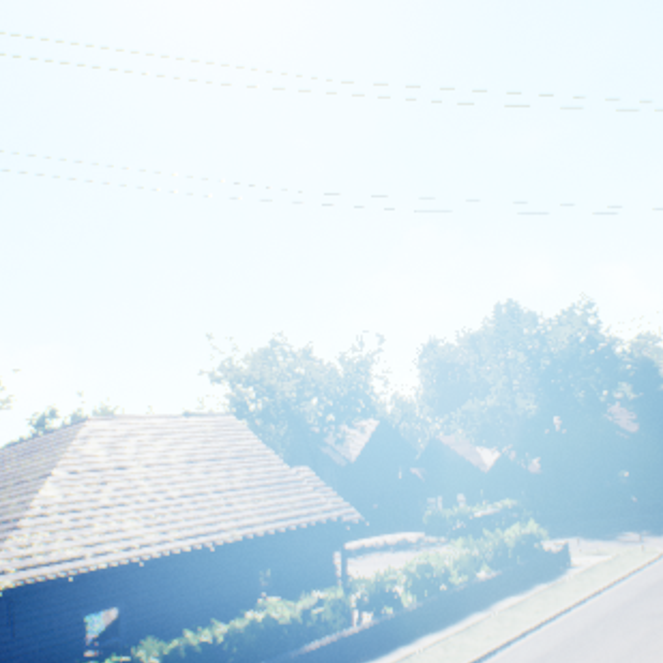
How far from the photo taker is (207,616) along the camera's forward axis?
19.1 metres

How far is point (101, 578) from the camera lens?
686 inches

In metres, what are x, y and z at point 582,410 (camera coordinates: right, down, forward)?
(16.78, 5.38, 43.91)

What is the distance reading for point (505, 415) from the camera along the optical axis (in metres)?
48.4

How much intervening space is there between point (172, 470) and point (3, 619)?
693 cm

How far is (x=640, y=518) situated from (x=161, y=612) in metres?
30.2

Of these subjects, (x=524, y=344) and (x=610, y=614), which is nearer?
(x=610, y=614)

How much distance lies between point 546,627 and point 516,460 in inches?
1340

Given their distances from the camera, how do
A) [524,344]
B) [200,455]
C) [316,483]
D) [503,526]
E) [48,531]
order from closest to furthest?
1. [48,531]
2. [200,455]
3. [316,483]
4. [503,526]
5. [524,344]

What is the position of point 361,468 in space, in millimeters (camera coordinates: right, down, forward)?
(3588, 14126, 71007)

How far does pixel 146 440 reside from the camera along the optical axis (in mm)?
23415

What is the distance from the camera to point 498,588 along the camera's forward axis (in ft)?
76.4

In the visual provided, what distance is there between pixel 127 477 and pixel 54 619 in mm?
5046

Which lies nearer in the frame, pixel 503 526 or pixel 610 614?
pixel 610 614

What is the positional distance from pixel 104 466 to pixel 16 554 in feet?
15.2

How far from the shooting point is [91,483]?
20191mm

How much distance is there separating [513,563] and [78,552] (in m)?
14.8

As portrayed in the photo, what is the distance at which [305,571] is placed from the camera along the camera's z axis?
71.1ft

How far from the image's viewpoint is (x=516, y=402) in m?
43.6

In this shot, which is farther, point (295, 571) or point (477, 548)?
point (477, 548)

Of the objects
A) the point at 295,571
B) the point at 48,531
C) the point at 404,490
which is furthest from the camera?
the point at 404,490

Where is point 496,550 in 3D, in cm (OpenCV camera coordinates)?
(615, 800, 2482)

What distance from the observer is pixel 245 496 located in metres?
22.2
